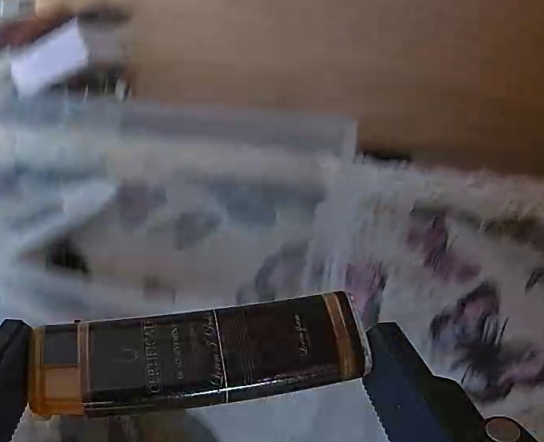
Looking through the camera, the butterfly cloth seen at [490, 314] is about 26.5cm away.
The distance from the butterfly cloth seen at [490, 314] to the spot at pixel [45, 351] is 24.4cm.
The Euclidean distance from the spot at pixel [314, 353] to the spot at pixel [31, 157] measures 31.5cm.
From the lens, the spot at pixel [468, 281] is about 28.7cm away.
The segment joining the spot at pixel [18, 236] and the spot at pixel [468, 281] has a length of 27.2cm.
